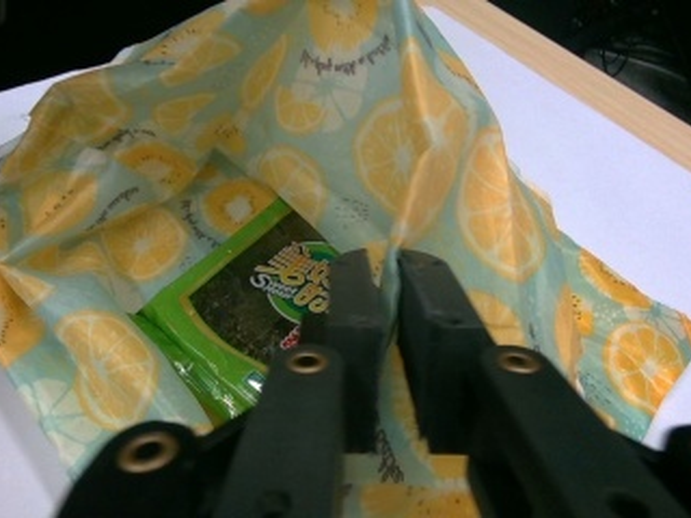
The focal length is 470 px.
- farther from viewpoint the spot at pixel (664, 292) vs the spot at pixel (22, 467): the spot at pixel (664, 292)
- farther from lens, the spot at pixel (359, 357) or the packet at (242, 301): the packet at (242, 301)
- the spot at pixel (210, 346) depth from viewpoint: 0.216 m
